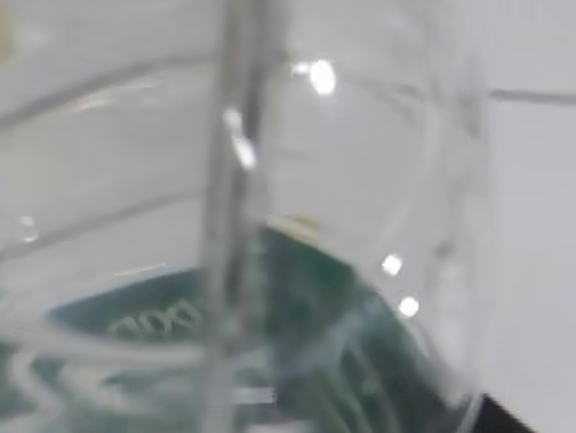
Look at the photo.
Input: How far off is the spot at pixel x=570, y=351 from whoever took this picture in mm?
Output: 348 millimeters
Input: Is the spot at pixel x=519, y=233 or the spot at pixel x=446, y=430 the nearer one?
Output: The spot at pixel x=446, y=430
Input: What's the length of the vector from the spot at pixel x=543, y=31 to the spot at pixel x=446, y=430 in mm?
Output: 290 millimeters
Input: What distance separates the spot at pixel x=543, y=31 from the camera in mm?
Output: 350 millimeters
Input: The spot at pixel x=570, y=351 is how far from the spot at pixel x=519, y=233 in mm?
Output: 55 millimeters
